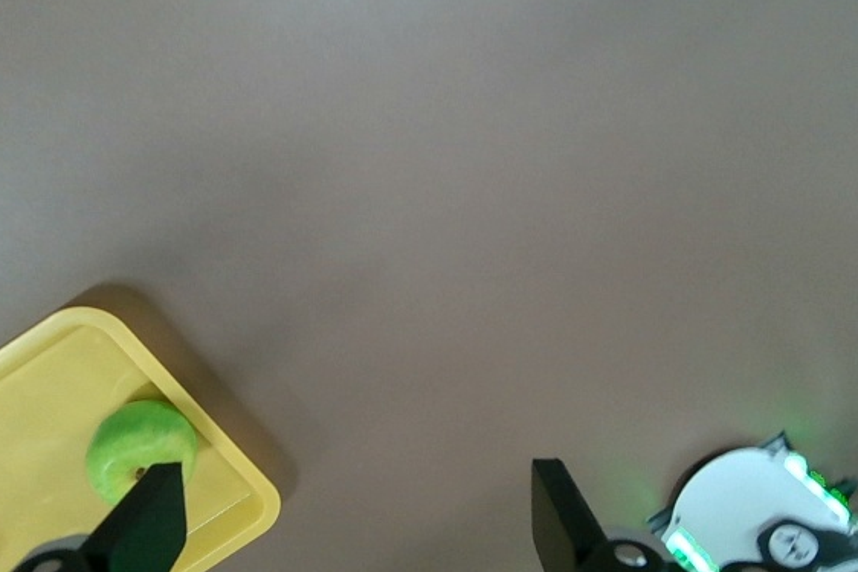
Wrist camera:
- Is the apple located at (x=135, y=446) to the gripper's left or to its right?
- From what I can see, left.
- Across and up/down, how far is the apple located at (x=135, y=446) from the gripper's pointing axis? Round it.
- It's 18 centimeters to the left and 11 centimeters down.
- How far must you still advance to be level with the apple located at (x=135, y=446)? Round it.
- Roughly 26 centimeters ahead of the tips.
